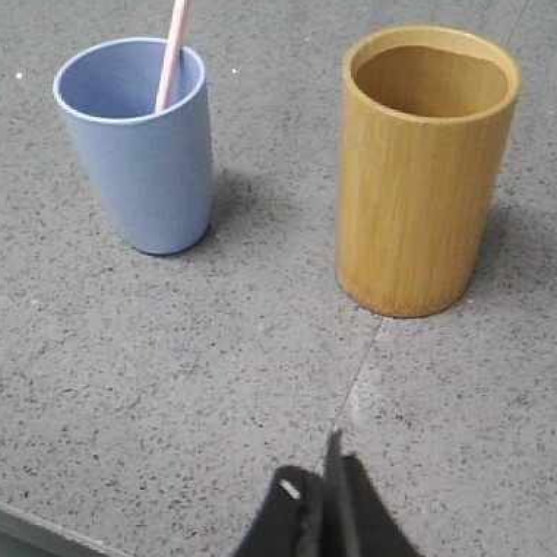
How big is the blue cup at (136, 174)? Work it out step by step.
Real span ≈ 11.9 cm
Edges: (125, 38), (143, 251)
Span in the image = √((143 − 125)² + (251 − 38)²) = 214 px
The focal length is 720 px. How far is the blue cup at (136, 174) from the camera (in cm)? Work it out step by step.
Depth = focal length × real span ÷ span in the image = 720 × 11.9 ÷ 214 = 40.0 cm
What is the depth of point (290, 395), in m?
0.375
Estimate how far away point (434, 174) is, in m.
0.328
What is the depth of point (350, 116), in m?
0.334
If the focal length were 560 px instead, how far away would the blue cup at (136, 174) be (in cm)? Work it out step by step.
Depth = focal length × real span ÷ span in the image = 560 × 11.9 ÷ 214 = 31.1 cm
